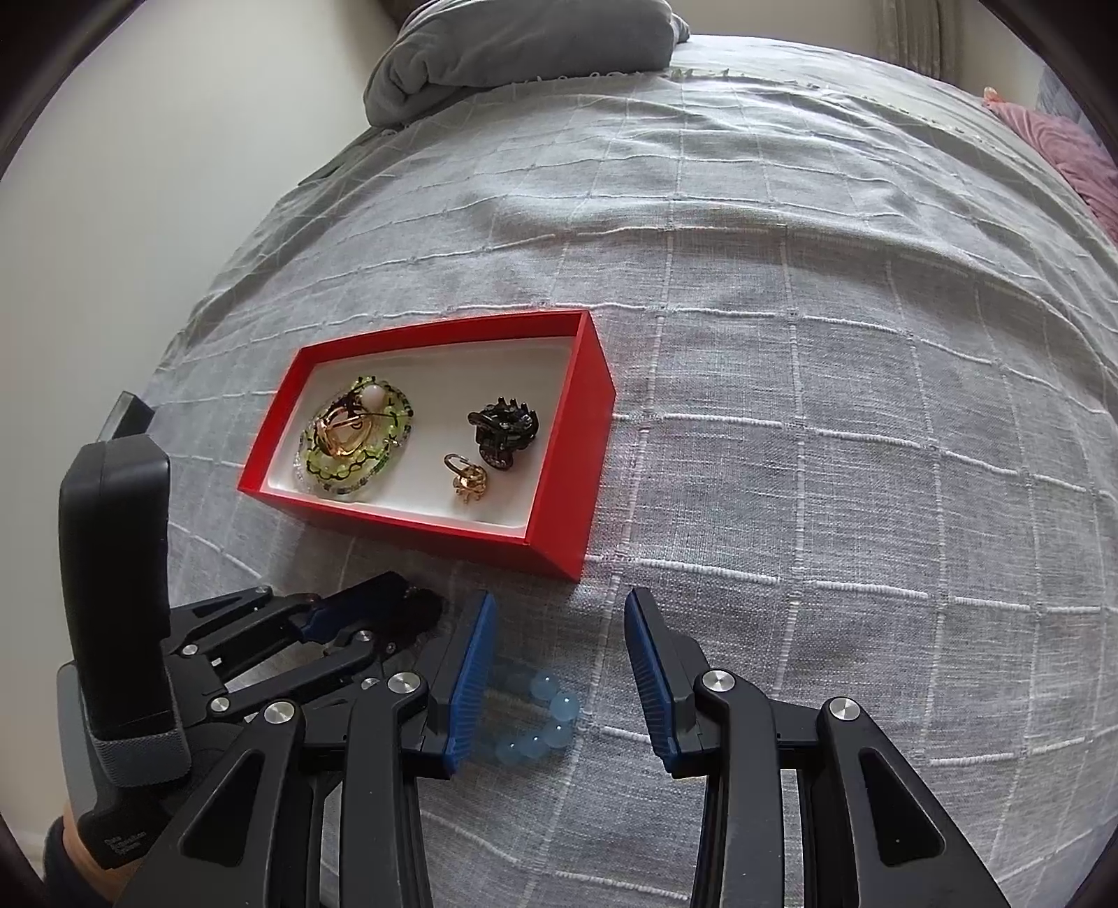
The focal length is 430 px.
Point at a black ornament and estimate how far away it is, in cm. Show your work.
Position in the image: (506, 427)
Endpoints: (478, 446), (537, 416)
Apparent span = sqrt((537 - 478)**2 + (446 - 416)**2) = 66 px
Physical span ~ 2.4 cm
Distance = focal length * physical span / apparent span = 430 * 2.4 / 66 = 15.6 cm
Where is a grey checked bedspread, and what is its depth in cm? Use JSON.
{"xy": [856, 307], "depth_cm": 18.4}
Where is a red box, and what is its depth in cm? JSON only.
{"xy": [533, 528], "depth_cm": 12.5}
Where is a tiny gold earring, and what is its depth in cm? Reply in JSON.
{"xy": [472, 480], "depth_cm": 16.1}
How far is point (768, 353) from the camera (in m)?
0.191
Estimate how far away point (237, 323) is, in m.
0.404
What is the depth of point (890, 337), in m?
0.172
